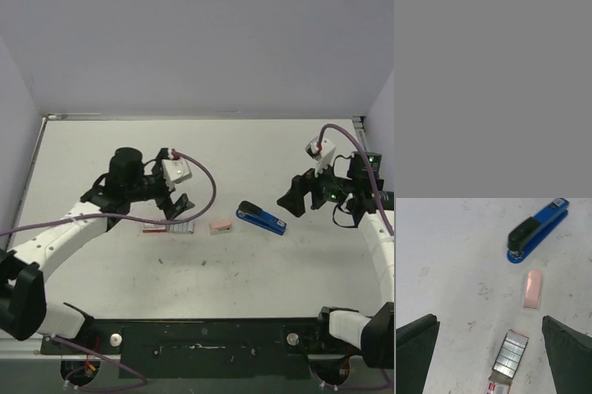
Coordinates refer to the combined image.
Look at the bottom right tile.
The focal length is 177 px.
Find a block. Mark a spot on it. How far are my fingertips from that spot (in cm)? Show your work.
Where the fingertips would meet: at (488, 318), depth ≈ 14.9 cm
Block: at (532, 290), depth ≈ 32.1 cm
Forward = object depth - fingertip depth = 32.1 - 14.9 = 17.2 cm
Right of the fingertips ≈ 7.2 cm
Down from the fingertips ≈ -3.2 cm
Straight-line distance = √(forward² + right² + down²) = √(17.2² + 7.2² + (-3.2)²) = 18.9 cm
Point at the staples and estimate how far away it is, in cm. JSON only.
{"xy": [511, 355], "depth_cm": 29.7}
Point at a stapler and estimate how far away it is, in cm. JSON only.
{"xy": [535, 228], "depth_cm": 29.8}
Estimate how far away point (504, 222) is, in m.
0.378
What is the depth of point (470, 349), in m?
0.319
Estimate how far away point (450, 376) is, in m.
0.313
